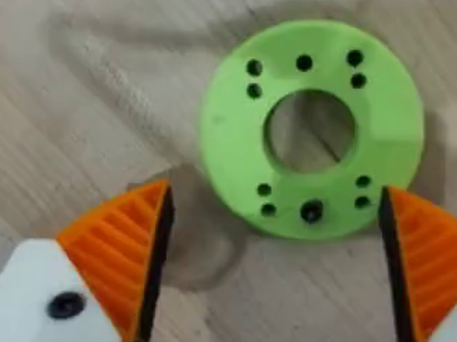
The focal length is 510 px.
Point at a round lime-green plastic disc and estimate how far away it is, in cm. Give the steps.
Position in the image: (272, 194)
Edges: (201, 130), (423, 130)
Span in the image = 423 - 201 = 222 px
True span: about 9.1 cm
Distance = focal length * true span / span in the image = 510 * 9.1 / 222 = 20.9 cm
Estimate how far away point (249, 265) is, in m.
0.23
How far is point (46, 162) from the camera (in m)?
0.23
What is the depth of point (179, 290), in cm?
24.0
